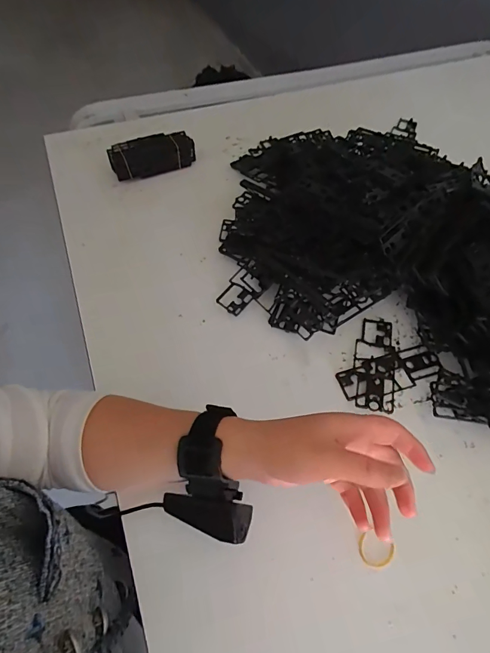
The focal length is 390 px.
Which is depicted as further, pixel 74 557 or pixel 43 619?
pixel 74 557

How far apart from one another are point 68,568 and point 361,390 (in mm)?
309

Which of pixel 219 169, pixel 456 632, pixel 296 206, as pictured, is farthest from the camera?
pixel 219 169

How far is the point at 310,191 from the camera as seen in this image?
481 millimetres

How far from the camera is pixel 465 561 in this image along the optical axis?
0.333 m

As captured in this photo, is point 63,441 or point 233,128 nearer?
point 63,441

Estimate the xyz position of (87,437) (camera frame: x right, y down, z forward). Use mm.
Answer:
(-129, 92, 316)

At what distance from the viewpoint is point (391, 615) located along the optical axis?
32.5cm

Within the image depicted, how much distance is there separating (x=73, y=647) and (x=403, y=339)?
41.2cm

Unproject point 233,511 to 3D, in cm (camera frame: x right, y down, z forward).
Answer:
(-0.9, 14.2, 29.6)

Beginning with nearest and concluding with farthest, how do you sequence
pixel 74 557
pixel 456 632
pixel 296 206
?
pixel 74 557
pixel 456 632
pixel 296 206

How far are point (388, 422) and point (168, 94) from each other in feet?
2.733

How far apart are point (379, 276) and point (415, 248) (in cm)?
5.0

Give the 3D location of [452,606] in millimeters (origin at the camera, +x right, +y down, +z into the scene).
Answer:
(171, 231, 318)

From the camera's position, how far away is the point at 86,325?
0.442 meters

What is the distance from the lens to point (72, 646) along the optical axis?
24.2cm

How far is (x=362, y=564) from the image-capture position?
0.345 meters

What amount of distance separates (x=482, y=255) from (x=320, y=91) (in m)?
0.620

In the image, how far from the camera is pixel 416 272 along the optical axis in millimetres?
439

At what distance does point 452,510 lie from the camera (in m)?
0.356

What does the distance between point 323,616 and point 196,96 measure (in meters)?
0.913

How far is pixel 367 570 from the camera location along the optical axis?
1.125 feet

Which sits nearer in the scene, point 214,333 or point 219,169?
point 214,333
